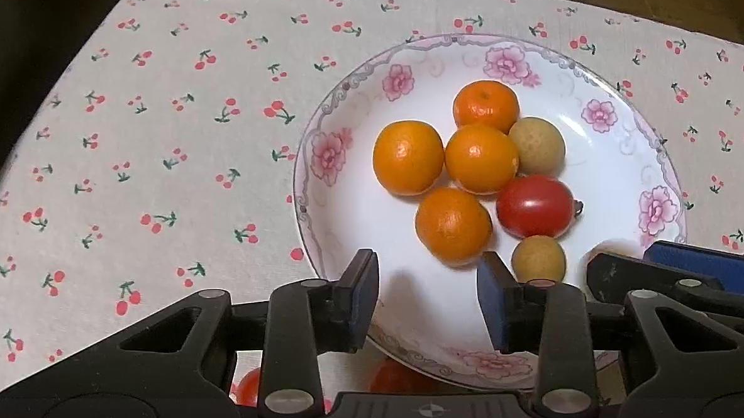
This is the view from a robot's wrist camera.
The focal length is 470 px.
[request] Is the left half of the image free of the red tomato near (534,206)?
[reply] yes
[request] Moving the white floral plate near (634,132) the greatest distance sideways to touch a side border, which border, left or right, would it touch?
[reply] left
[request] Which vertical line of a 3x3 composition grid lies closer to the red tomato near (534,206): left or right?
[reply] right
